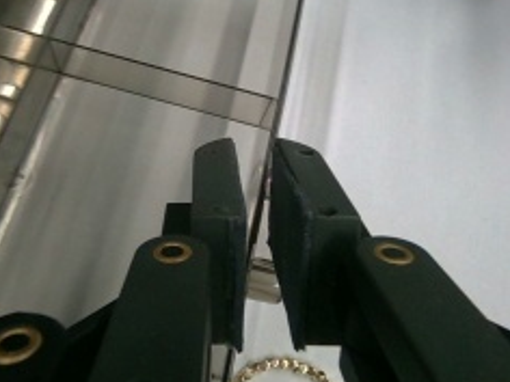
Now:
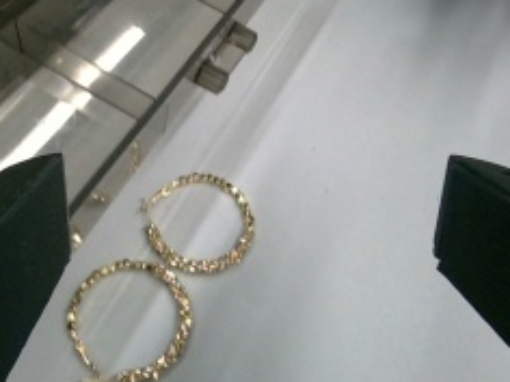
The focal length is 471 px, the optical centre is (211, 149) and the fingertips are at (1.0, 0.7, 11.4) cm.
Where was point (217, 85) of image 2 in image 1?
[278, 295]
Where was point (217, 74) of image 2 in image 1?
[270, 286]
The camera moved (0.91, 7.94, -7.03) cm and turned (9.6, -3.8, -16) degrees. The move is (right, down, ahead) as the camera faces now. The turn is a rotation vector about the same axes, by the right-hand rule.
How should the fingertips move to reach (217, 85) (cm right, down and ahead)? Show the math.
Same point in image 1: (278, 295)
Lens distortion: small
Corrected for the turn = (278, 295) rotated by (-9.6, 3.8, 16) degrees = (258, 407)
Parallax in y = 407 - 85 = 322 px
Pixels from centre = 407 - 149 = 258 px
Depth = (focal length × move down - pixels from centre × move ahead) / parallax = (471 × 7.94 - 258 × (-7.03)) / 322 = (3739.74 - (-1813.74)) / 322 = 5553.48 / 322 = 17.2 cm
Right of the camera = (x - centre x) × depth / focal length = (217 - 211) × 17.2 / 471 = 0.2 cm
Down from the camera = (y - centre y) × depth / focal length = (85 - 149) × 17.2 / 471 = -2.3 cm
From the fingertips = (right, down, depth) - fingertips = (0.2, -2.3, 17.2) - (1.0, 0.7, 11.4) = (-0.8, -3.0, 5.8) cm
Between the fingers? no
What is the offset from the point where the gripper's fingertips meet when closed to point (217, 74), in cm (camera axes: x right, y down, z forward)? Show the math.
Same point in image 1: (270, 286)
Lens distortion: small
Corrected for the turn = (270, 286) rotated by (-9.6, 3.8, 16) degrees = (252, 394)
Parallax in y = 394 - 74 = 320 px
Pixels from centre = 394 - 149 = 245 px
Depth = (focal length × move down - pixels from centre × move ahead) / parallax = (471 × 7.94 - 245 × (-7.03)) / 320 = (3739.74 - (-1722.35)) / 320 = 5462.09 / 320 = 17.1 cm
Right of the camera = (x - centre x) × depth / focal length = (217 - 211) × 17.1 / 471 = 0.2 cm
Down from the camera = (y - centre y) × depth / focal length = (74 - 149) × 17.1 / 471 = -2.7 cm
From the fingertips = (right, down, depth) - fingertips = (0.2, -2.7, 17.1) - (1.0, 0.7, 11.4) = (-0.8, -3.4, 5.7) cm
Between the fingers? no
